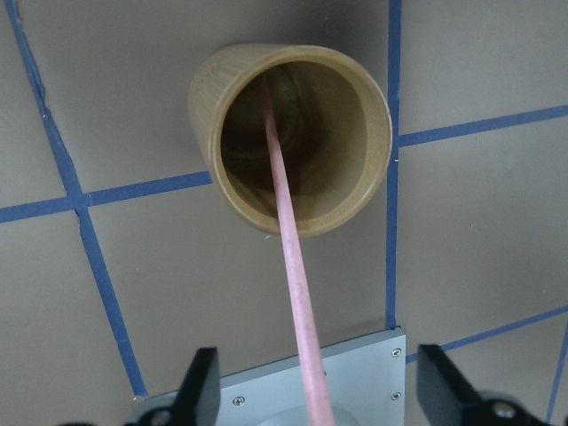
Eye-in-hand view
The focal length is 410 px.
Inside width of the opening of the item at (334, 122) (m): 0.074 meters
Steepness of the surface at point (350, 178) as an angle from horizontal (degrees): 86°
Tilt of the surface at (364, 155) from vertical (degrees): 11°
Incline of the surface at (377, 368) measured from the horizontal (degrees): 1°
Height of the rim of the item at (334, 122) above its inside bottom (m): 0.117 meters
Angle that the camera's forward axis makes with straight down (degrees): 28°
